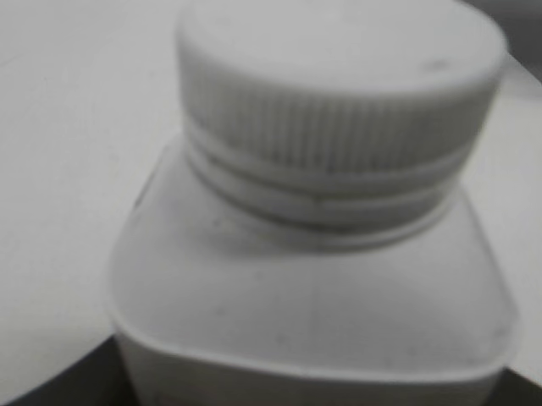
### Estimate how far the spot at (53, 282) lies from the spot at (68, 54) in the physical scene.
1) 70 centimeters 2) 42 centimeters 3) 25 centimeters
3

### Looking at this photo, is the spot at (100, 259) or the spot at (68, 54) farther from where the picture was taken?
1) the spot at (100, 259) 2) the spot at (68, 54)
2

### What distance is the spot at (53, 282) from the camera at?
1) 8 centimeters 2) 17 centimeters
2

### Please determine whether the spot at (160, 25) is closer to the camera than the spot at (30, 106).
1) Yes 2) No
2

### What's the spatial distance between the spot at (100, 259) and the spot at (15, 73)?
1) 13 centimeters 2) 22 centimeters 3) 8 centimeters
2

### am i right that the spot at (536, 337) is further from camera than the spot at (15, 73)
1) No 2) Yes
1

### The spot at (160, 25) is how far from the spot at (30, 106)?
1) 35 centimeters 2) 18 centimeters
2

